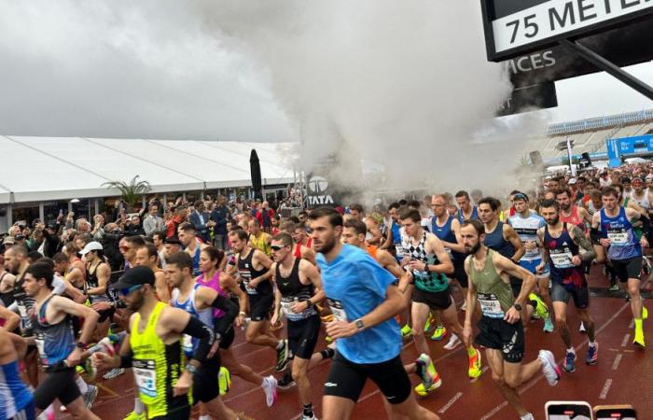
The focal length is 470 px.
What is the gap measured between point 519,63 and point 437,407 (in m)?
11.1

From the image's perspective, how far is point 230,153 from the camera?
2695 centimetres

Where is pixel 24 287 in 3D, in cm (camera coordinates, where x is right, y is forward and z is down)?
(-227, 355, 59)

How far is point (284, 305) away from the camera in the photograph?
176 inches

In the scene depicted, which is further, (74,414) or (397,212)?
(397,212)

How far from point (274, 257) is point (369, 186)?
9.84 metres

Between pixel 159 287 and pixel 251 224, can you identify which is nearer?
pixel 159 287

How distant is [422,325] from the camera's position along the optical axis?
15.4 feet

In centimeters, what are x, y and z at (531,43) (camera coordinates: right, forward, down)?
(99, 228, -81)

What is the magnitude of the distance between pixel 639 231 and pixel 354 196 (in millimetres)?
8058

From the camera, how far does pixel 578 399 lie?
3.93 m

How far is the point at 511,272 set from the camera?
3729 mm

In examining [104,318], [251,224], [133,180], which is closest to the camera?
[104,318]

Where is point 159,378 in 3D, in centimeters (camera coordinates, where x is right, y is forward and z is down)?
(-96, 271, 97)

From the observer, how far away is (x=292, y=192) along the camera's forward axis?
59.4 feet

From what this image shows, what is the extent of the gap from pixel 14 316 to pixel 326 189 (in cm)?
991

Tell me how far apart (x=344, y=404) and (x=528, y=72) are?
40.1ft

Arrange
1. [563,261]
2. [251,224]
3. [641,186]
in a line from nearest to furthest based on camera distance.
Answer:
[563,261] < [251,224] < [641,186]

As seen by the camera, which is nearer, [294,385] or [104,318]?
[294,385]

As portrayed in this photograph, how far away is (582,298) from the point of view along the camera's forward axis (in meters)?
4.51

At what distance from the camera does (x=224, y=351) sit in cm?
416

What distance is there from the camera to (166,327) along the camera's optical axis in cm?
271

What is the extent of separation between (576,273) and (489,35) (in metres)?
3.06
